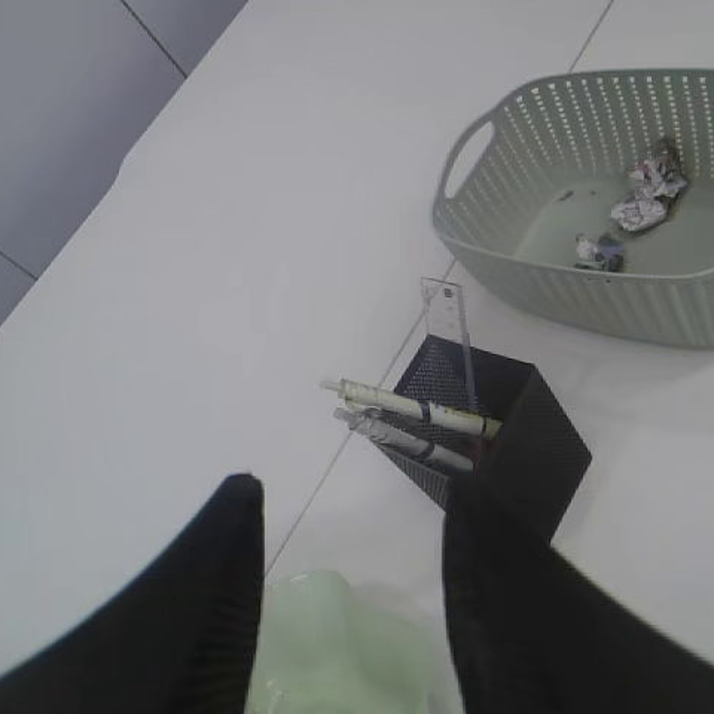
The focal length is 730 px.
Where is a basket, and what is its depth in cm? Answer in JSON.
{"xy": [543, 185], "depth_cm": 56.8}
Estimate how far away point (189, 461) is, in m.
0.619
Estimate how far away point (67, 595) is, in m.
0.606
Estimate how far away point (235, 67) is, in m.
0.989
